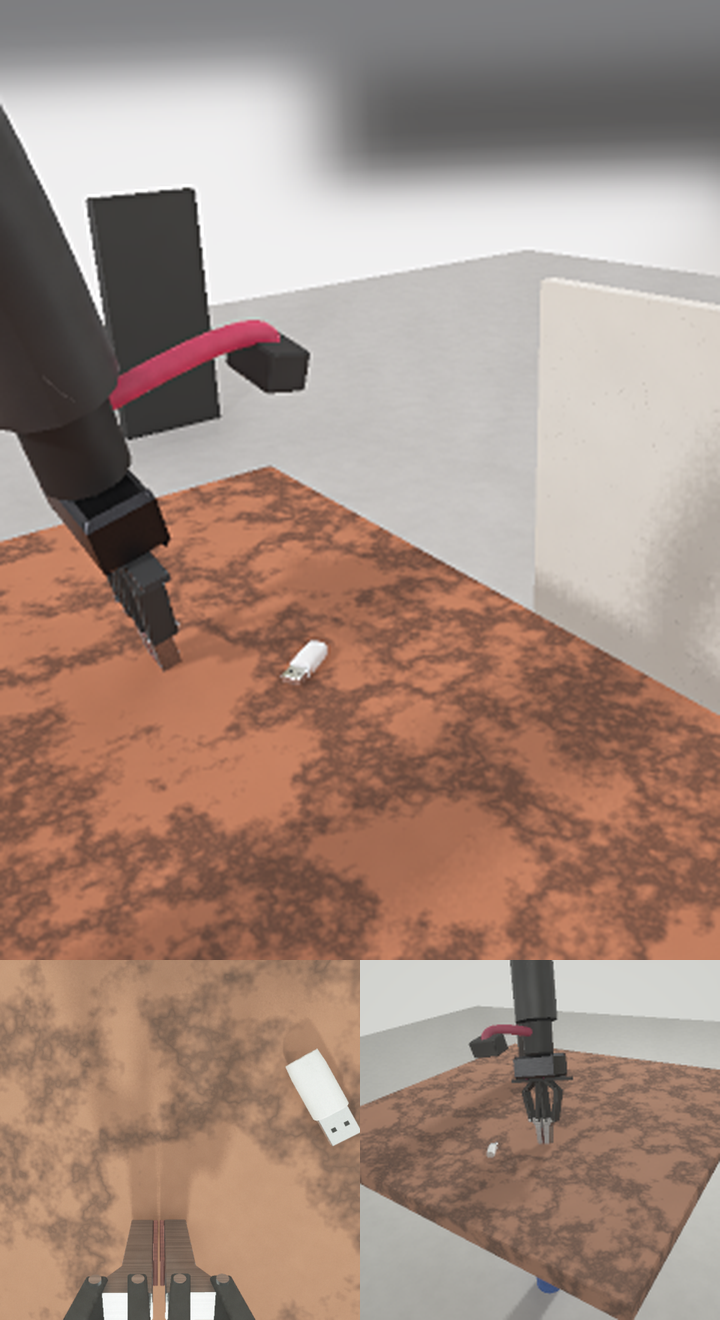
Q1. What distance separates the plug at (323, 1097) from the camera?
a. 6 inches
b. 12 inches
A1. a.

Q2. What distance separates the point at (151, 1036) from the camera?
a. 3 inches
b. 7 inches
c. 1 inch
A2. b.

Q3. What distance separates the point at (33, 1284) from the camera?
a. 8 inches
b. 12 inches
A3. a.

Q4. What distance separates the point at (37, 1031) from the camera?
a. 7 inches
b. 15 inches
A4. a.

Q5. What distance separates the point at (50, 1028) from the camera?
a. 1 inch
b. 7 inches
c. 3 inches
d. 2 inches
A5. b.

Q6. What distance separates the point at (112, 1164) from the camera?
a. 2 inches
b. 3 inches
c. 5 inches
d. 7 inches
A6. d.

